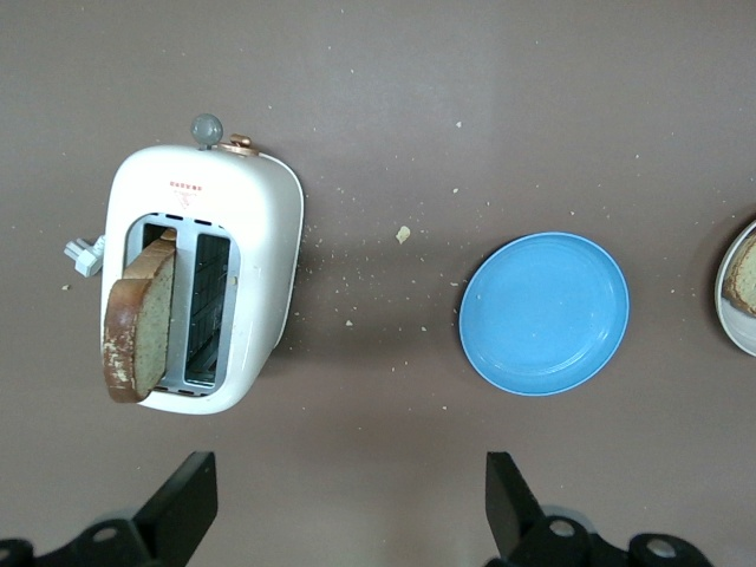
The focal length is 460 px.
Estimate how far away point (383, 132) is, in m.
0.489
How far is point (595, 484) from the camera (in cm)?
61.5
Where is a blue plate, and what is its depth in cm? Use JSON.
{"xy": [545, 312], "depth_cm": 54.4}
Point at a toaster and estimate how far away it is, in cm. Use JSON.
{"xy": [227, 200], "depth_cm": 34.3}
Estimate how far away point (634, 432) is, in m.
0.596
